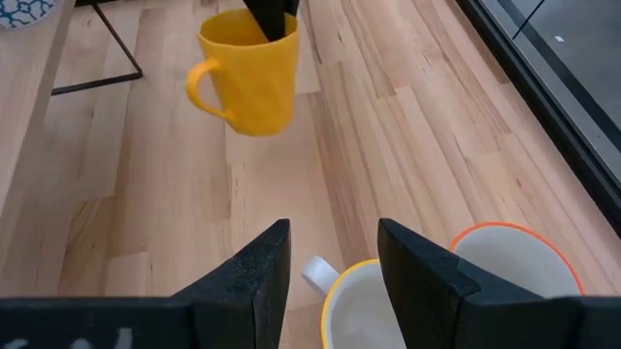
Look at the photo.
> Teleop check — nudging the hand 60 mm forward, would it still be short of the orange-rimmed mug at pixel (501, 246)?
yes
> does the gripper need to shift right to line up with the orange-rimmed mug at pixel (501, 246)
yes
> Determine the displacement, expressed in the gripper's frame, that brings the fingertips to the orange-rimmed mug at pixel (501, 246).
right: 133 mm, then down: 75 mm, then forward: 103 mm
